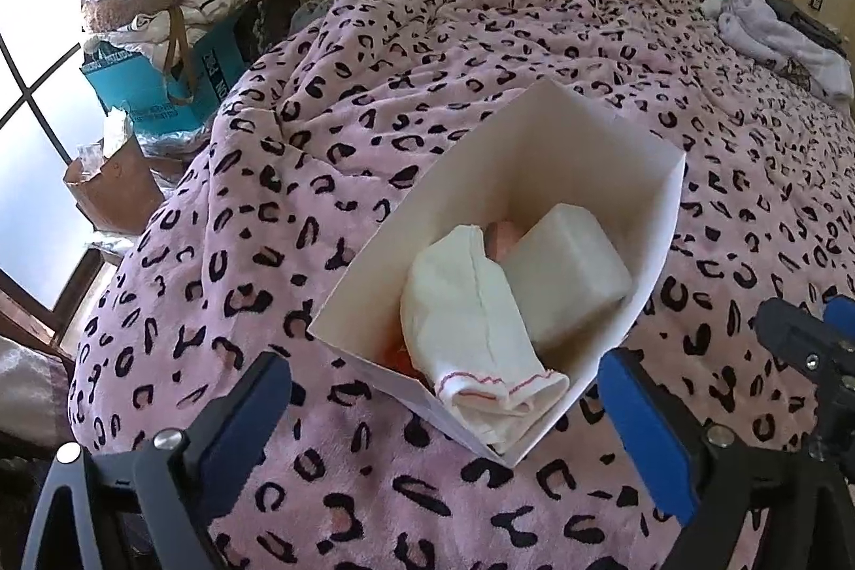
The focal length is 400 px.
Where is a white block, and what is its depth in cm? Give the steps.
Location: (565, 270)
Edge pixels: (530, 229), (590, 321)
Size in the image = √((590 - 530)² + (321 - 229)²) = 110 px
Real size ≈ 6.2 cm
Distance from the camera = focal length · real size / size in the image = 400 · 6.2 / 110 = 22.5 cm
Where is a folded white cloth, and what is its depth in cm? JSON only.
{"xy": [470, 319], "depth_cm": 19.8}
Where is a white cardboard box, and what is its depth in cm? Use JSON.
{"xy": [525, 169], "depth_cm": 27.4}
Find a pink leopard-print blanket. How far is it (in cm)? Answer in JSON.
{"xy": [522, 19], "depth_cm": 74.1}
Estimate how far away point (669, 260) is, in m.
0.388
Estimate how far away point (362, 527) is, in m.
0.244
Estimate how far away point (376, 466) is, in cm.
28.5
